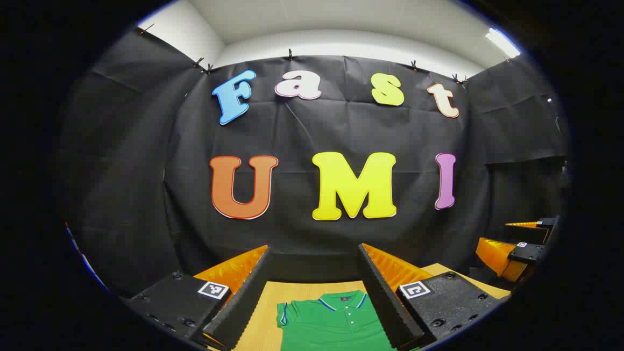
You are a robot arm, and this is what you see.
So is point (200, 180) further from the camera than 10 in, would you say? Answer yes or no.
yes
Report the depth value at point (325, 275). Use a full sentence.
The distance from the camera to point (325, 275) is 22.7 in.
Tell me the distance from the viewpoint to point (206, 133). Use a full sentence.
The depth of point (206, 133) is 27.5 in.
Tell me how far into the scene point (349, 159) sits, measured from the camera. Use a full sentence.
Relative to the camera, point (349, 159) sits at a depth of 25.9 in.
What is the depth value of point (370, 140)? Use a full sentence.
Measured from the camera, point (370, 140) is 26.3 in away.
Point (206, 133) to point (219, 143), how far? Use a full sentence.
distance from point (206, 133) to point (219, 143) is roughly 4.3 in
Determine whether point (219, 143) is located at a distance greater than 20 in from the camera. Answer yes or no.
yes
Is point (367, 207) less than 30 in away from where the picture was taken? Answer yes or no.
yes
